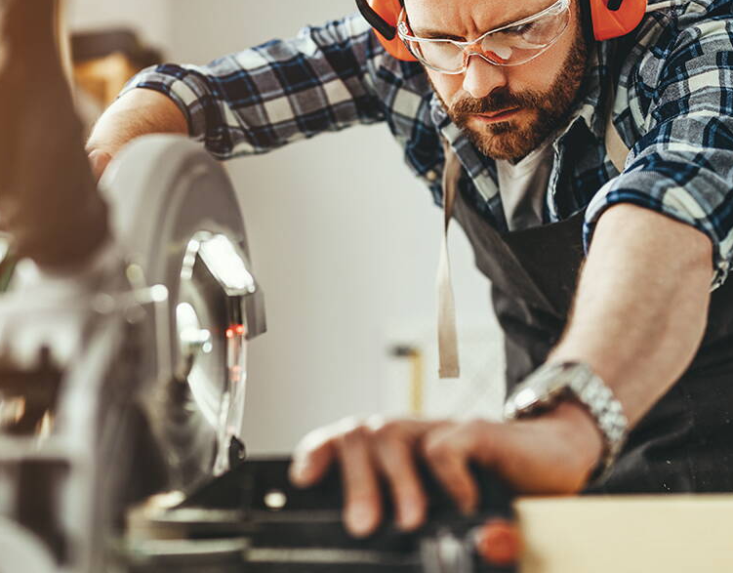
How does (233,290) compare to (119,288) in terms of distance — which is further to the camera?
(233,290)

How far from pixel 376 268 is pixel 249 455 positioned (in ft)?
0.43

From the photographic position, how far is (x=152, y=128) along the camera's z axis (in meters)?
0.47

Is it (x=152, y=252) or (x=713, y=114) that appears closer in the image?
(x=152, y=252)

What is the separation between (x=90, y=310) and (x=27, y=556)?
78 millimetres

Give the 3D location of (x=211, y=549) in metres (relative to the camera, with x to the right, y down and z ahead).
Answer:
(-0.05, 0.09, 0.32)

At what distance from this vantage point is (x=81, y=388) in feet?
0.98

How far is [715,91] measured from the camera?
0.47 metres

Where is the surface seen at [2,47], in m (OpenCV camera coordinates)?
(-0.13, -0.08, 0.32)

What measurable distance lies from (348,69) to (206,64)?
0.27ft

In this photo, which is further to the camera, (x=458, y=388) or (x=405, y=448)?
(x=458, y=388)

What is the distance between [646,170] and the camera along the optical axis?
417 millimetres

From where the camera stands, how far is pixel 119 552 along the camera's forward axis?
303mm

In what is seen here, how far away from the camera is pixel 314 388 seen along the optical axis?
47cm

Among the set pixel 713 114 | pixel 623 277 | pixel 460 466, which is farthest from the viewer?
pixel 713 114

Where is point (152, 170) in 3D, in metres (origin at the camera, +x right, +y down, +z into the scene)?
(-0.08, -0.04, 0.36)

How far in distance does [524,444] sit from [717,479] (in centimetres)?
24

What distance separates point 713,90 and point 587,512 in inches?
10.8

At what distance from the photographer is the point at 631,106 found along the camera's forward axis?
18.9 inches

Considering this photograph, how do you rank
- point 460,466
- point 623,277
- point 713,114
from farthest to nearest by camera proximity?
point 713,114, point 623,277, point 460,466

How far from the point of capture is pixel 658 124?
47 cm

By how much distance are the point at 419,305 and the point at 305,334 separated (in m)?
0.07

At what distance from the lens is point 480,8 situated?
1.41ft
